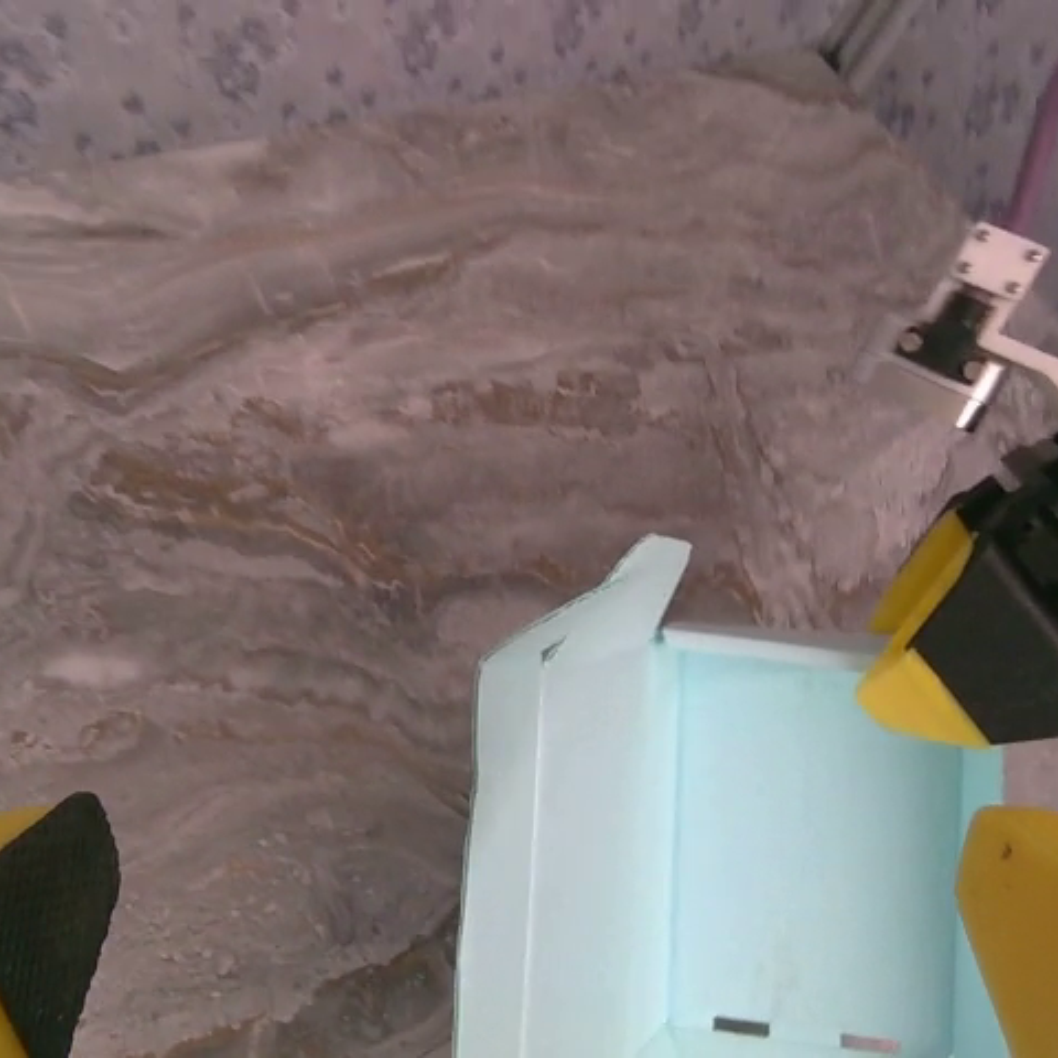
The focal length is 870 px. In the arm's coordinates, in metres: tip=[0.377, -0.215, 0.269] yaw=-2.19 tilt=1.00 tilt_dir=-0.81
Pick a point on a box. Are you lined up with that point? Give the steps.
Box: at (713, 858)
Spot straight below the gripper: (326, 977)
Error right in the image ≈ 0.128 m
Error up in the image ≈ 0.038 m
Image right, in the arm's axes = (cos(yaw), sin(yaw)) = (cos(-2.19), sin(-2.19)) = (-0.580, -0.814)
Image up, in the arm's axes = (-sin(yaw), cos(yaw)) = (0.814, -0.580)
Move = error right × image right + error up × image up = 0.128 × (-0.580, -0.814) + 0.038 × (0.814, -0.580) = (-0.043, -0.126) m
Goal = tip + move = (0.377, -0.215) + (-0.043, -0.126) = (0.334, -0.341) m
Length of the move = √((-0.043)² + (-0.126)²) = 0.133 m
Lined up (within 0.02 m)? 0.133 ≥ 0.02, so no
